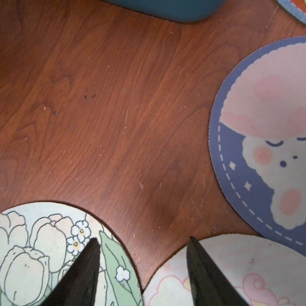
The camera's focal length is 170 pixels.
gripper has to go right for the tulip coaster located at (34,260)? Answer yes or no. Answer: No.
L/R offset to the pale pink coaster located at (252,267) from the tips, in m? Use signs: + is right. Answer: 0.083
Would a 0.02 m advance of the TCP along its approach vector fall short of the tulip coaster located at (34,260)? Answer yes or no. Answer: Yes.
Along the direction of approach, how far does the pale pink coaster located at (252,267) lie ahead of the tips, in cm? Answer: 2.0
